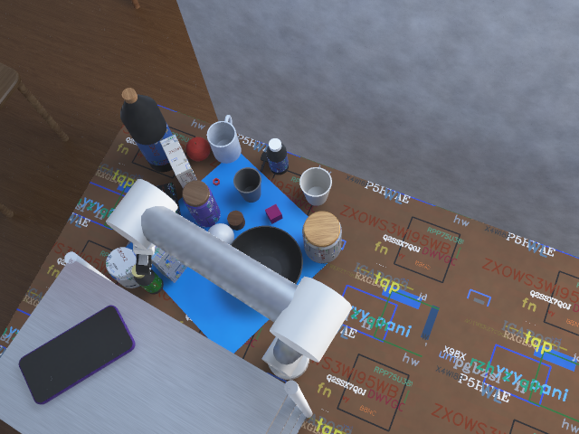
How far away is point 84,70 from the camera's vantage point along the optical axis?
2747mm

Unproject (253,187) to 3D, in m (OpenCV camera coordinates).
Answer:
(-0.090, -0.074, 1.600)

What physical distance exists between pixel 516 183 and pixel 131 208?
133.7cm

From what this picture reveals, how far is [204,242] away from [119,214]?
14.2 centimetres

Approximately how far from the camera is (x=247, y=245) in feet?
4.99

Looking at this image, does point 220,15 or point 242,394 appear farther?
point 220,15

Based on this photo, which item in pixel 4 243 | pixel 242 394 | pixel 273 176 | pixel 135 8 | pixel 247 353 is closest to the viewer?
pixel 242 394

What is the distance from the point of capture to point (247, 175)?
155.8 cm

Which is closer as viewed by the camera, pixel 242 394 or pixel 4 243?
pixel 242 394

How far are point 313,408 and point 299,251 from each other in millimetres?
351

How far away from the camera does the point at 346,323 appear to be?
1473 millimetres

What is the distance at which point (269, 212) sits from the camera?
154.6 centimetres

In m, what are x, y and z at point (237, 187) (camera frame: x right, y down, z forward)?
(-0.126, -0.071, 1.534)

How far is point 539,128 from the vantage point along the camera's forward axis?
1592 mm

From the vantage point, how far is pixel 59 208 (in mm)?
2525

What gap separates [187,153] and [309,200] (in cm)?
33.8

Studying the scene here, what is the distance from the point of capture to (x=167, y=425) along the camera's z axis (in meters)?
0.83
